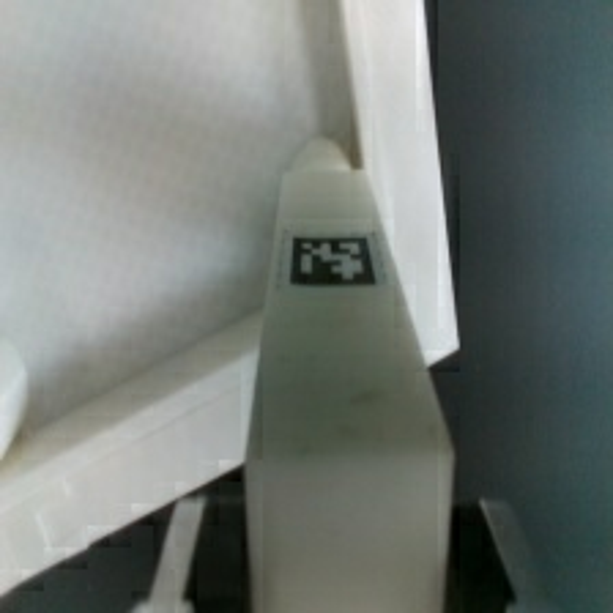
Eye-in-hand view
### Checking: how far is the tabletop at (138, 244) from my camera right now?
7.6 in

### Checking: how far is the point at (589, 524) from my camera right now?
9.3 in

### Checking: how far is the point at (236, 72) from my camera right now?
7.0 in

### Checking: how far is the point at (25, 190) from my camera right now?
7.3 in

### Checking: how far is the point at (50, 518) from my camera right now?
7.6 in

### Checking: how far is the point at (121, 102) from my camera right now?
7.1 in

